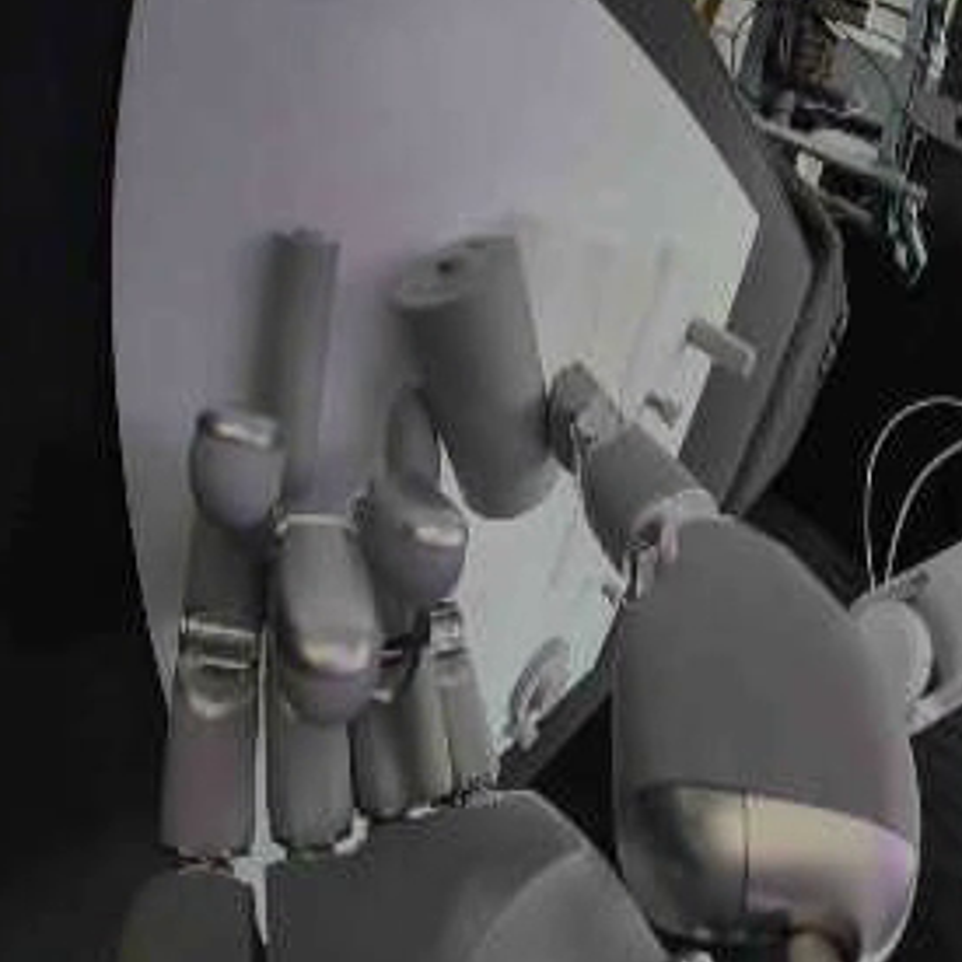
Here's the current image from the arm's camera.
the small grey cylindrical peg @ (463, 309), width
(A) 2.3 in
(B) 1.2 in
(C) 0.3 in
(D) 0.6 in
(B) 1.2 in
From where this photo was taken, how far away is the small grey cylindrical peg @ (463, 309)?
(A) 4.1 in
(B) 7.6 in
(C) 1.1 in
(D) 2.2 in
(A) 4.1 in
